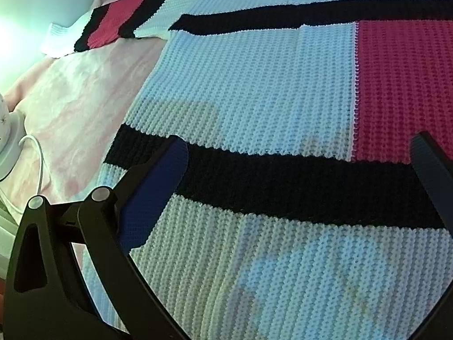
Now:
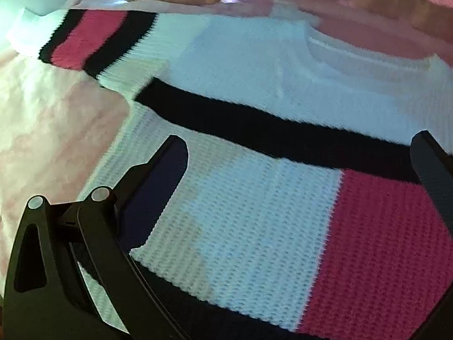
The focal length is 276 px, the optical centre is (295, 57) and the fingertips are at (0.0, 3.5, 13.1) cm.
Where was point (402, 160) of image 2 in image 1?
[408, 6]
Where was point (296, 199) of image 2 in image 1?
[322, 47]
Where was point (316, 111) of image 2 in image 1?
out of view
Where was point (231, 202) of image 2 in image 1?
[266, 65]
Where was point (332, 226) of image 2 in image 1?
[359, 58]
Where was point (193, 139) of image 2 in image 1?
[225, 38]
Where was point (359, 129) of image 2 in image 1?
out of view
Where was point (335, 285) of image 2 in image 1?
[378, 103]
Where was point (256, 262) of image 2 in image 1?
[298, 101]
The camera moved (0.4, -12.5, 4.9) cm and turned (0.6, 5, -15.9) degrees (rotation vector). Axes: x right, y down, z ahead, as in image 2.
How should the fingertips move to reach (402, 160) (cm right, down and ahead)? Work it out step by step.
Match in image 1: (408, 6)
Lens distortion: too large to triangulate
Estimated depth ≈ 25.2 cm
Right of the camera ≈ 11.0 cm
Down from the camera ≈ 10.5 cm
From the fingertips = (right, down, depth) - fingertips = (11.0, 10.5, 25.2) - (0.0, 3.5, 13.1) = (11.0, 7.0, 12.1) cm
If I closed now, would that point be between the fingertips? no
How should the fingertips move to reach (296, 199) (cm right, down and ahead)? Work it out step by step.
Match in image 1: (322, 47)
Lens distortion: too large to triangulate
Estimated depth ≈ 21.7 cm
Right of the camera ≈ 0.1 cm
Down from the camera ≈ 12.3 cm
From the fingertips = (right, down, depth) - fingertips = (0.1, 12.3, 21.7) - (0.0, 3.5, 13.1) = (0.1, 8.8, 8.6) cm
If I closed now, would that point be between the fingertips? no
